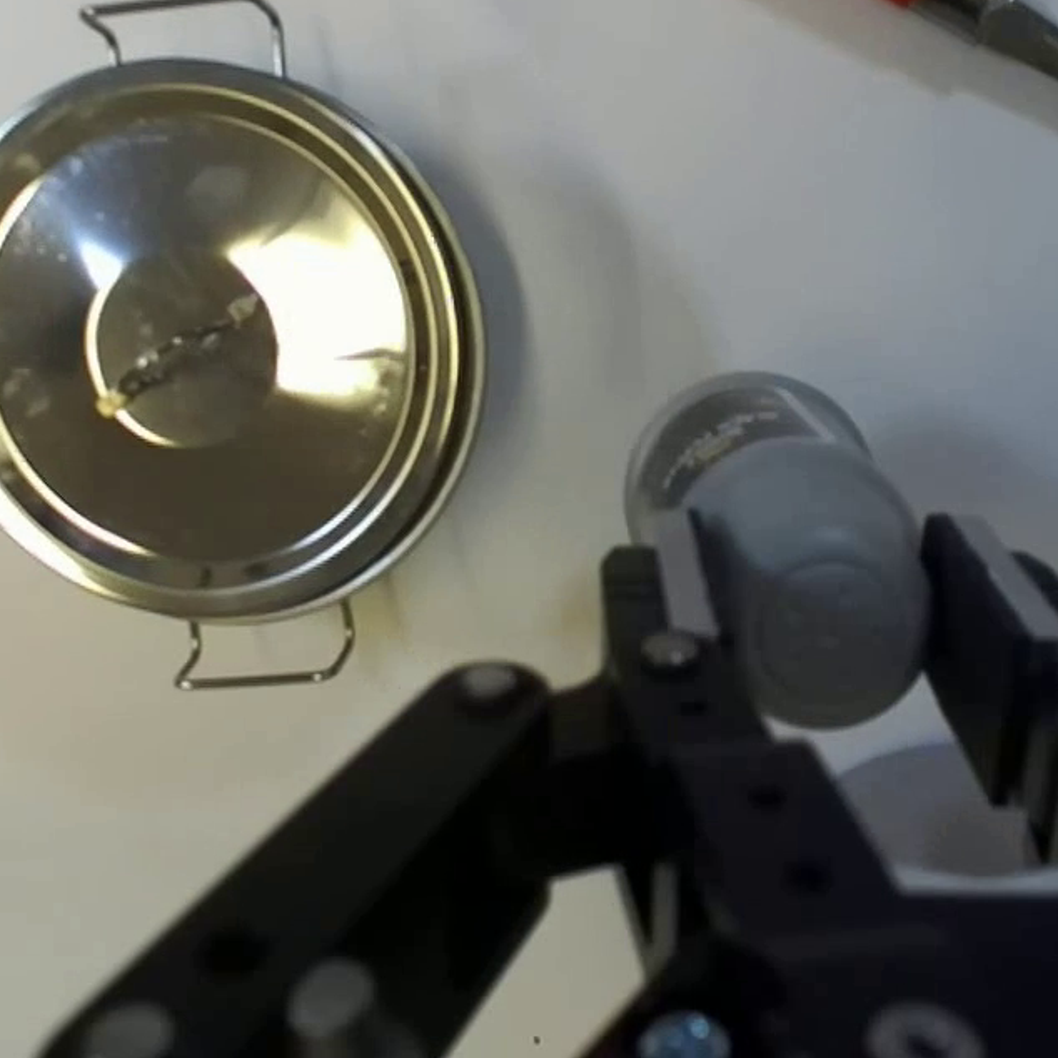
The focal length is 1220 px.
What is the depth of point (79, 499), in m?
0.230
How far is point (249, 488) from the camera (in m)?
0.227
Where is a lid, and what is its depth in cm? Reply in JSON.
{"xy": [206, 339], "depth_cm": 22.3}
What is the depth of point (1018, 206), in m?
0.235
